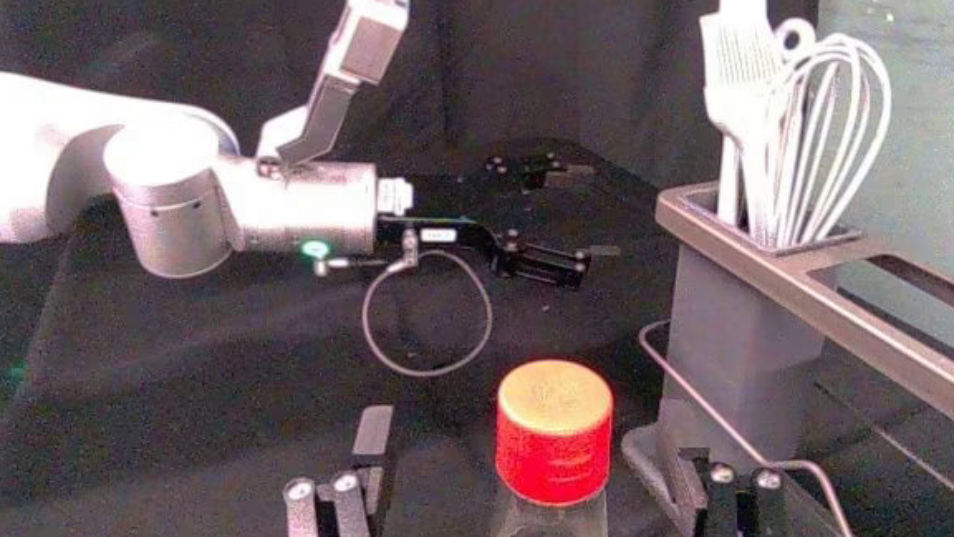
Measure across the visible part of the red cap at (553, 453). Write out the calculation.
Actual span ≈ 3.4 cm
Edges: (551, 504), (557, 360)
Span in pixels = √((557 − 551)² + (504 − 360)²) = 144 px
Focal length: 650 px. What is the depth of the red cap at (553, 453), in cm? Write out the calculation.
Distance from the camera = focal length × actual span / span in pixels = 650 × 3.4 / 144 = 15.3 cm
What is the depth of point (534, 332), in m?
0.490
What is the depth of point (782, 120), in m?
0.264
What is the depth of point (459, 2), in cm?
78.9
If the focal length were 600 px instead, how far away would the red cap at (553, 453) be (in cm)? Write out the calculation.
Distance from the camera = focal length × actual span / span in pixels = 600 × 3.4 / 144 = 14.2 cm
